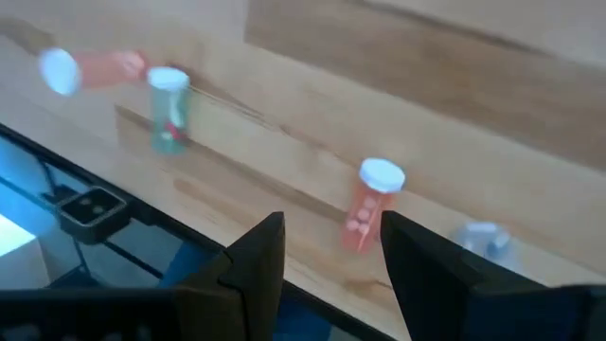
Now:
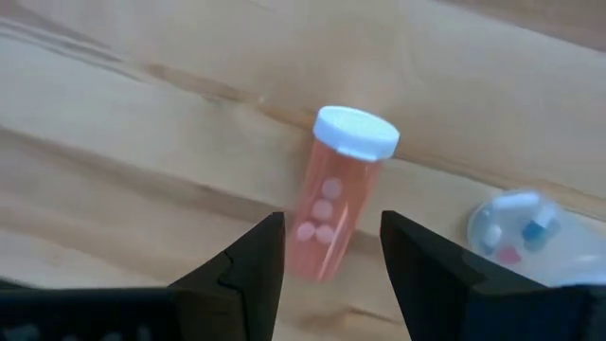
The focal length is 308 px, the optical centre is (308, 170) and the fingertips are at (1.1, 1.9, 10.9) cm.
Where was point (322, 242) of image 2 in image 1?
[361, 232]
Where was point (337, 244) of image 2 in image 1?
[369, 235]
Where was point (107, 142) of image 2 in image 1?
[254, 161]
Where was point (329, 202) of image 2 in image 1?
[368, 210]
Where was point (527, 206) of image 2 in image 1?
[489, 231]
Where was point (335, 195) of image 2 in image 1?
[371, 207]
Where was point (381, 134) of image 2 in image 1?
[390, 179]
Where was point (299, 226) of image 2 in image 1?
[349, 222]
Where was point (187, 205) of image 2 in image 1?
[288, 200]
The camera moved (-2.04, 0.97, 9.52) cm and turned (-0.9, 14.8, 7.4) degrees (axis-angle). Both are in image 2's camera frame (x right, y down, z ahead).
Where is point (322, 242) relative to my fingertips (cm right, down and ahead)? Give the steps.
In image 1: (361, 232)
Lens distortion: small
Without the rotation = (361, 232) rotated by (0.9, -14.8, -7.4) degrees = (288, 224)
Shift in x = 288 - 322 = -34 px
Pixels from centre = 288 - 308 = -20 px
Depth = (focal length * move right - pixels from centre * move ahead) / shift = (308 * (-2.04) - (-20) * 9.52) / (-34) = (-628.32 - (-190.4)) / (-34) = -437.92 / (-34) = 12.9 cm
Right of the camera = (x - centre x) * depth / focal length = (322 - 308) * 12.9 / 308 = 0.6 cm
Down from the camera = (y - centre y) * depth / focal length = (242 - 170) * 12.9 / 308 = 3.0 cm
Offset = (right, down, depth) - fingertips = (0.6, 3.0, 12.9) - (1.1, 1.9, 10.9) = (-0.5, 1.1, 2.0) cm
Would the fingertips close on that exact spot? maybe
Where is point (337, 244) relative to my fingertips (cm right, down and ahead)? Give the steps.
In image 1: (369, 235)
Lens distortion: small
Without the rotation = (369, 235) rotated by (0.9, -14.8, -7.4) degrees = (296, 226)
Shift in x = 296 - 337 = -41 px
Pixels from centre = 296 - 308 = -12 px
Depth = (focal length * move right - pixels from centre * move ahead) / shift = (308 * (-2.04) - (-12) * 9.52) / (-41) = (-628.32 - (-114.24)) / (-41) = -514.08 / (-41) = 12.5 cm
Right of the camera = (x - centre x) * depth / focal length = (337 - 308) * 12.5 / 308 = 1.2 cm
Down from the camera = (y - centre y) * depth / focal length = (244 - 170) * 12.5 / 308 = 3.0 cm
Offset = (right, down, depth) - fingertips = (1.2, 3.0, 12.5) - (1.1, 1.9, 10.9) = (0.1, 1.1, 1.6) cm
Would the fingertips close on that exact spot? maybe
